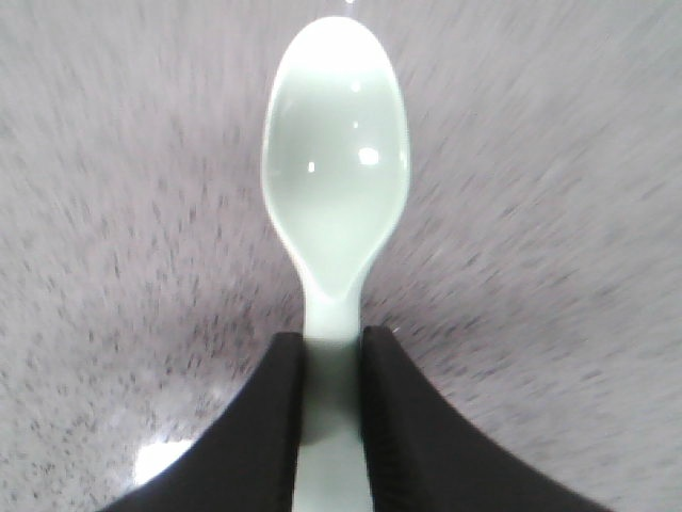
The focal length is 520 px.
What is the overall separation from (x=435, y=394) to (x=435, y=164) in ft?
0.577

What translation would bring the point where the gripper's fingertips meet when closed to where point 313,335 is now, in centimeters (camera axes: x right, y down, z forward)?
(-0.4, -0.6, 0.8)

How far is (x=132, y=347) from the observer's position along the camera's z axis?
0.232 metres

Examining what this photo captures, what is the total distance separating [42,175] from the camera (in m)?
0.243

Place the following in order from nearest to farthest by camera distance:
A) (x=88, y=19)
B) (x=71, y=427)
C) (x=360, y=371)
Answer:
1. (x=360, y=371)
2. (x=71, y=427)
3. (x=88, y=19)

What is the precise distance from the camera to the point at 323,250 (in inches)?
5.37

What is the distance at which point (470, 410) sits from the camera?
0.232 m

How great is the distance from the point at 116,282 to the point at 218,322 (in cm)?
5.0

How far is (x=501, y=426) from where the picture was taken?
0.231 m

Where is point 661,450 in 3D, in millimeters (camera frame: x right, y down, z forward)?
(144, 93, 230)

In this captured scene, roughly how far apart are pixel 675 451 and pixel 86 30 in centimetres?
33.0

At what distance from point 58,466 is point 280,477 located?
202 millimetres

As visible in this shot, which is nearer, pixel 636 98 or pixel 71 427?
pixel 71 427

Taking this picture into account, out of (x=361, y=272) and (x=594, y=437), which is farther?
(x=594, y=437)

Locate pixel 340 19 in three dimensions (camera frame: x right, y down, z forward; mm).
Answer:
(5, -107, 258)

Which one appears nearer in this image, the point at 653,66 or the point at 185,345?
the point at 185,345

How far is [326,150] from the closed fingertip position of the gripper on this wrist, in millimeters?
57

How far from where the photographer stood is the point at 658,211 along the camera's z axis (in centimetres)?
24.8

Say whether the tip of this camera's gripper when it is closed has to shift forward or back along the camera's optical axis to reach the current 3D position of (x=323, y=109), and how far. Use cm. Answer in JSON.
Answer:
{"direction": "forward", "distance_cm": 2.0}

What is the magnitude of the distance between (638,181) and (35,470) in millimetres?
299

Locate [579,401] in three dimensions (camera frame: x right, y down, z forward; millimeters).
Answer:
(109, 72, 233)

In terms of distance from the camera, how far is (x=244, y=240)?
24.1 cm

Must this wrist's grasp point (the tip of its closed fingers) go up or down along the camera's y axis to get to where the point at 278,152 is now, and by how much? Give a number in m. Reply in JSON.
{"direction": "up", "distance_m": 0.053}

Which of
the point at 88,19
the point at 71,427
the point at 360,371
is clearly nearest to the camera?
the point at 360,371

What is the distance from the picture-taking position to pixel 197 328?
23.4 centimetres

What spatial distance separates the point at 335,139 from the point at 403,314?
4.71 inches

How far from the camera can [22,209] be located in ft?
0.790
